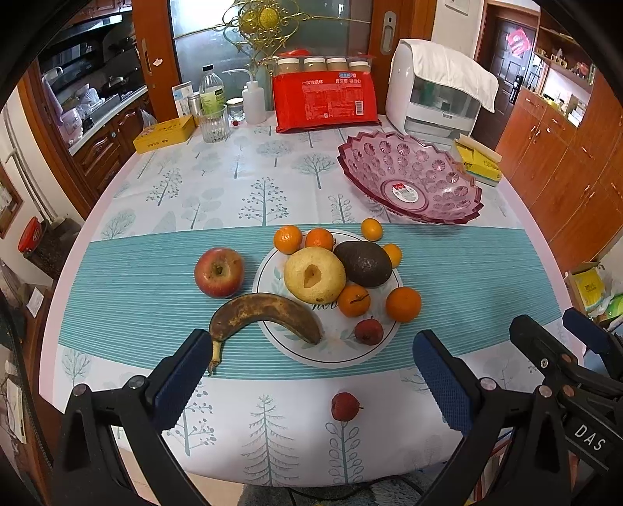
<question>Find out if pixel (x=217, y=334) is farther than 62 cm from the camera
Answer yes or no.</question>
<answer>no</answer>
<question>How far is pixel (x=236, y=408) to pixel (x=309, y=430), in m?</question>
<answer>About 0.086 m.</answer>
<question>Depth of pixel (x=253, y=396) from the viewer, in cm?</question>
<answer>Estimated at 23.8 cm.</answer>
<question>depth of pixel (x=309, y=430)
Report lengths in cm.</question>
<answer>21.8 cm from the camera.</answer>
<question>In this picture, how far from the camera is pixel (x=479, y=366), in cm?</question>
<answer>About 25.0 cm from the camera.</answer>
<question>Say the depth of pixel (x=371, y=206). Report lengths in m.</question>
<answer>Looks like 0.406 m.</answer>
